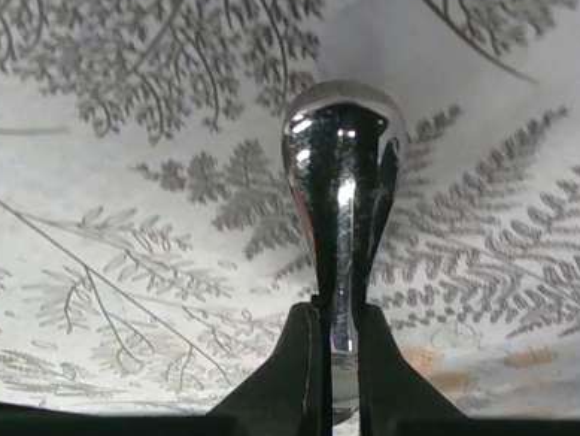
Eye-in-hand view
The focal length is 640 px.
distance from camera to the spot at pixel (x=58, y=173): 110 mm
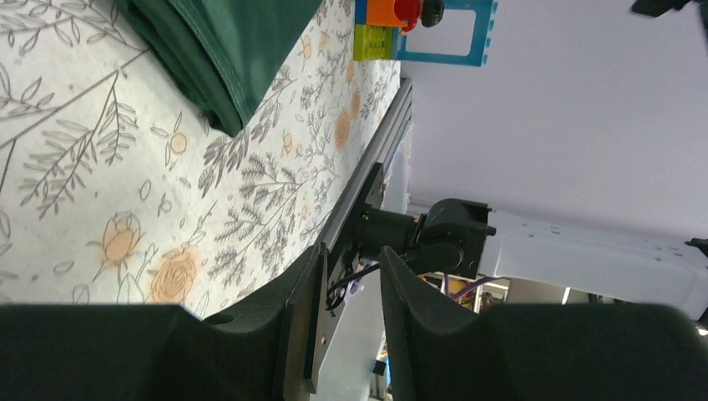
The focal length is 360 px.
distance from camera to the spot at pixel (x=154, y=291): 161 mm
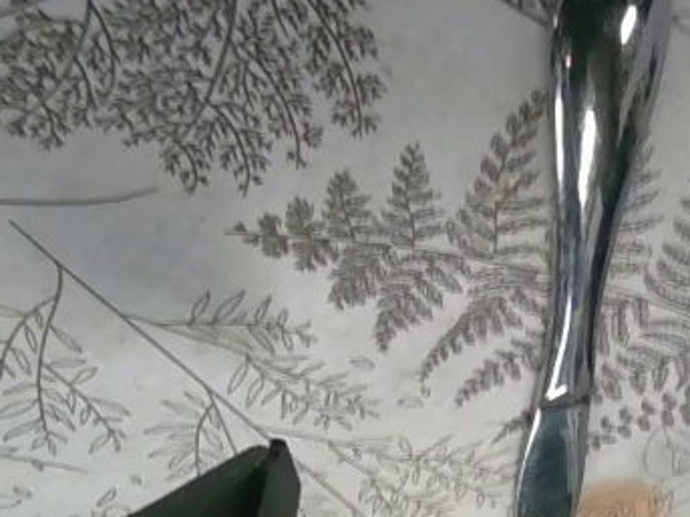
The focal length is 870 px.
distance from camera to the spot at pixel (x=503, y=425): 190 mm
